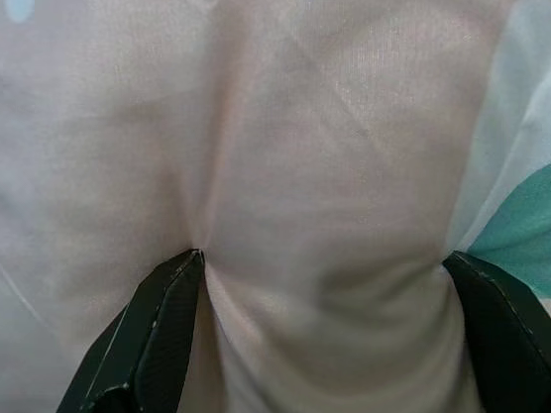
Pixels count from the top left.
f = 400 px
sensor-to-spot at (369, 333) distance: 4 inches
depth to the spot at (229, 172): 4 inches
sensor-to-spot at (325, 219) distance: 3 inches
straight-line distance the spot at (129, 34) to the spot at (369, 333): 3 inches
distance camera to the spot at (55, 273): 4 inches
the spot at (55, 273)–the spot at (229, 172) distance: 2 inches
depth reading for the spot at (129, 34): 3 inches
